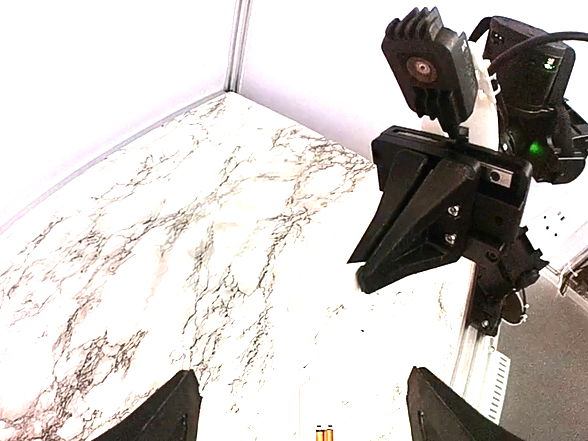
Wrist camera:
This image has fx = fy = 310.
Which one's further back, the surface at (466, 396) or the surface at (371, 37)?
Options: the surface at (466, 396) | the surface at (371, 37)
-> the surface at (371, 37)
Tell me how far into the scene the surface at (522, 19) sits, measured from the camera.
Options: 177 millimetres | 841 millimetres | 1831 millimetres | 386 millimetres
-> 386 millimetres
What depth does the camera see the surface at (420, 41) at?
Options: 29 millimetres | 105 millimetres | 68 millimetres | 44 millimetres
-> 105 millimetres
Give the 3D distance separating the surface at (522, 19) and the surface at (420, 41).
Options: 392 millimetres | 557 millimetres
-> 557 millimetres
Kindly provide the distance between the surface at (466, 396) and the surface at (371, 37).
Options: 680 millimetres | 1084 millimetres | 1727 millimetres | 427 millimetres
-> 680 millimetres
